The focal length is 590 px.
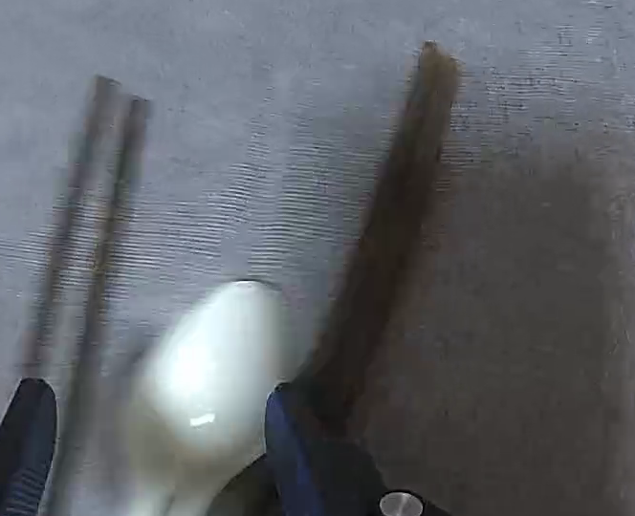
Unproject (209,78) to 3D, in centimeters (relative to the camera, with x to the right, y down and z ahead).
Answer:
(-3.3, -5.8, 18.3)

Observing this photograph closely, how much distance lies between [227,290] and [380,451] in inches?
2.19

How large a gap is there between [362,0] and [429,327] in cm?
10.9

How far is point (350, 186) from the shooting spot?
155 millimetres

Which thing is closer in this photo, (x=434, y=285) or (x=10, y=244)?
(x=434, y=285)

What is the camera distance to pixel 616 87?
147 mm

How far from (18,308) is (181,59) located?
0.329ft

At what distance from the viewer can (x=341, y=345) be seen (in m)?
0.139

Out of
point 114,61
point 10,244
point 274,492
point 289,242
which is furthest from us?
point 114,61

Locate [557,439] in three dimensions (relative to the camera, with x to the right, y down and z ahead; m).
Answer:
(0.055, 0.039, 0.119)

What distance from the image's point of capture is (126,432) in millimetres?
141

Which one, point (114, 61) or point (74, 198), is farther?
point (114, 61)

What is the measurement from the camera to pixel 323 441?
0.329 feet

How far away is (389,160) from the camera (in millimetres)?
155

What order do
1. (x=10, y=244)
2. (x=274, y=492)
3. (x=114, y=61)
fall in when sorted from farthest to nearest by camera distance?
(x=114, y=61) > (x=10, y=244) > (x=274, y=492)

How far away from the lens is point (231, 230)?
158 mm

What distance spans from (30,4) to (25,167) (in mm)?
103

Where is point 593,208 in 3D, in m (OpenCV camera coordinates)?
(0.071, -0.011, 0.137)

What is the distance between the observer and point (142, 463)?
136 mm

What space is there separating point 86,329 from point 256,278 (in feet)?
0.169

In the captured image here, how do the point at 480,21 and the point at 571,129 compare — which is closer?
the point at 571,129

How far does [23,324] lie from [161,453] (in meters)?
0.064

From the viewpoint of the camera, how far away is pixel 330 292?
0.145 meters
